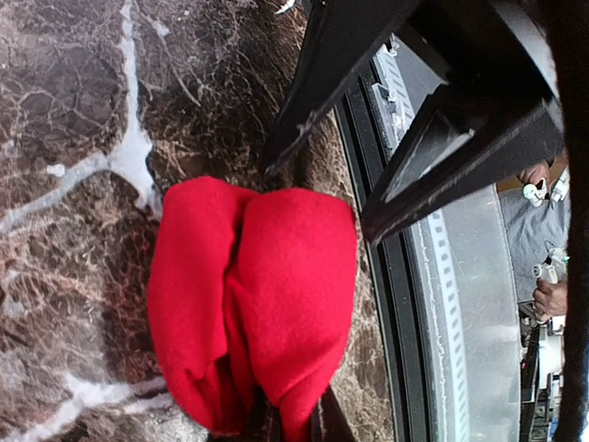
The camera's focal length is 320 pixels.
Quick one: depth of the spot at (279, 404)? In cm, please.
7.1 cm

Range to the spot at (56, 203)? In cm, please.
6.8 cm

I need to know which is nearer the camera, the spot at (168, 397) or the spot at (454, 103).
the spot at (168, 397)

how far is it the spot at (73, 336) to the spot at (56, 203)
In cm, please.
3.4 cm

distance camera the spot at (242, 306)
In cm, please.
8.0 cm

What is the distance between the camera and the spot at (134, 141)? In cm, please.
8.8 cm

